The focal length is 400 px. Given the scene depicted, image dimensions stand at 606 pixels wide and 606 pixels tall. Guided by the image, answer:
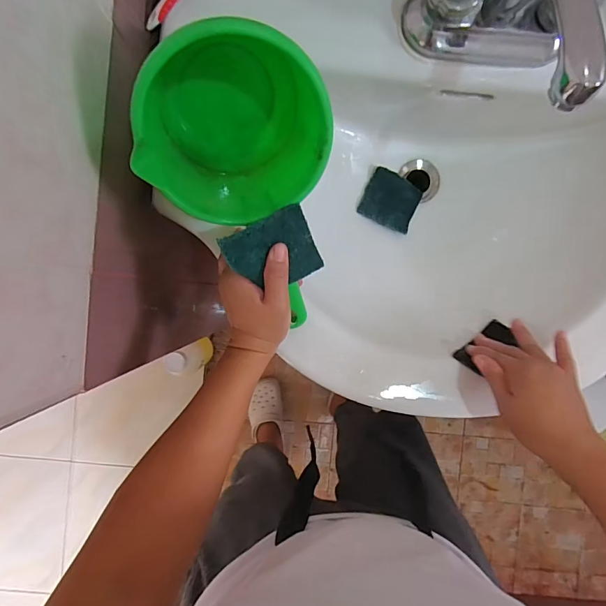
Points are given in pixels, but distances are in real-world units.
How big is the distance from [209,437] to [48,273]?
0.565 ft

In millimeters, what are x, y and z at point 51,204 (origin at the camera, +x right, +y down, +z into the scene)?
(-167, -65, 264)

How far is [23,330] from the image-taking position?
9.87 inches

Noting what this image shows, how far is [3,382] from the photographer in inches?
9.45

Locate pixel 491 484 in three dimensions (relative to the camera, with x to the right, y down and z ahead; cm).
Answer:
(57.9, 55.8, 122.2)

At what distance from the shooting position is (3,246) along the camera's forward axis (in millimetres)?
227

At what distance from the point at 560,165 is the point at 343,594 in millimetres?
514

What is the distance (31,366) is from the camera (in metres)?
0.263

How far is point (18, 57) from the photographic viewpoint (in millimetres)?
223

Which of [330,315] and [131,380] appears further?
[131,380]

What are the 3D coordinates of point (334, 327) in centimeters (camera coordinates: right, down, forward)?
(3.7, 2.9, 46.7)

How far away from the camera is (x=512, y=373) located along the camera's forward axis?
1.201 ft

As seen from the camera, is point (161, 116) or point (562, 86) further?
point (161, 116)

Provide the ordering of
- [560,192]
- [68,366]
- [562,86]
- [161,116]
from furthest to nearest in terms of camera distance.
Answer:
[560,192] > [161,116] > [68,366] > [562,86]

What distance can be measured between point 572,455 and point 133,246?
427 millimetres

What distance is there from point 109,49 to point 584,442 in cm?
49.0

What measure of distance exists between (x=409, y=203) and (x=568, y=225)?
19.2 cm

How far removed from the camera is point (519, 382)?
1.175 ft

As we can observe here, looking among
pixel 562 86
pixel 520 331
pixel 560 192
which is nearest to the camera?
pixel 562 86

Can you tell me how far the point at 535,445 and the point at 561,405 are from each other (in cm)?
4.1

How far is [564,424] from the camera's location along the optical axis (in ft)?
1.075

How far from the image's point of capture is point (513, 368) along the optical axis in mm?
367

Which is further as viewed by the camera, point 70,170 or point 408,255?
point 408,255
